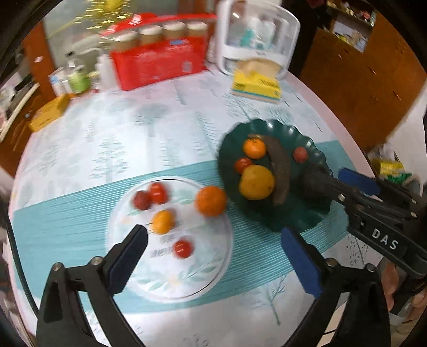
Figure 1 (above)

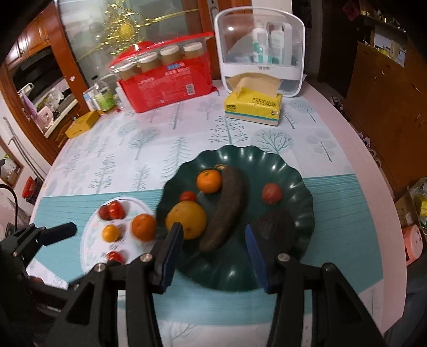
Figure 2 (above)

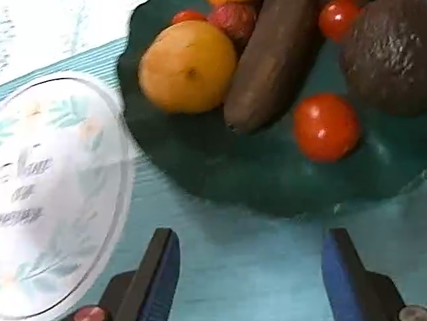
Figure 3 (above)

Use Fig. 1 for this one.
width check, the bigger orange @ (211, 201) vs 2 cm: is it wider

Yes

